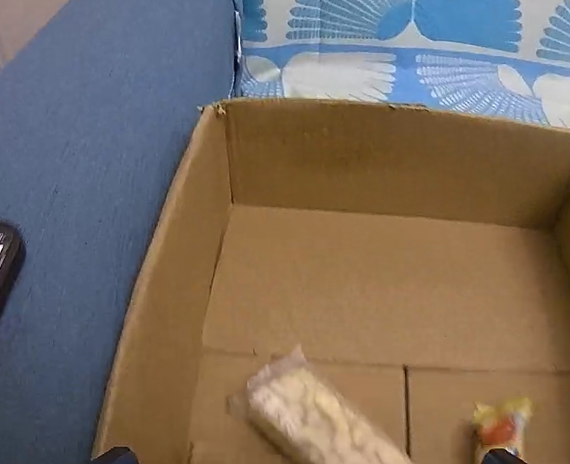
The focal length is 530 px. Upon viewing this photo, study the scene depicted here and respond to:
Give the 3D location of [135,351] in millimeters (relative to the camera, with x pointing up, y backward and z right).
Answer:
(-53, -230, -70)

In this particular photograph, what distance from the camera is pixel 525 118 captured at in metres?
0.55

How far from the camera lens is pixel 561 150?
0.34 metres

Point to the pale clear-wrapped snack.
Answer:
[337, 443]

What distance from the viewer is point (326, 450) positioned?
0.846ft

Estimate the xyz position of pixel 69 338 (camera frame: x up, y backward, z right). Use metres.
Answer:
(-0.044, -0.217, -0.097)

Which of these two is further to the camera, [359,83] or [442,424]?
[359,83]

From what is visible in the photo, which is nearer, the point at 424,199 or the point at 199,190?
the point at 199,190

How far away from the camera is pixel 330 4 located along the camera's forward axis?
0.56 metres

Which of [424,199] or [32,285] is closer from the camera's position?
[32,285]

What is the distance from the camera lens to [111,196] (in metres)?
0.28

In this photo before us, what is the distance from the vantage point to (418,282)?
1.204ft

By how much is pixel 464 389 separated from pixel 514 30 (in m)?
0.46

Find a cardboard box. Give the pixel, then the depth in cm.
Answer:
[396, 166], 37.7 cm

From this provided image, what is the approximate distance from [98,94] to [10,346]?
19.6 centimetres

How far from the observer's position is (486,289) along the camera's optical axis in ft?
1.18

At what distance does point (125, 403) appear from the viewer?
215 mm

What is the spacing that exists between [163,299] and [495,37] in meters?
0.51

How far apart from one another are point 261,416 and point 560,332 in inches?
8.62
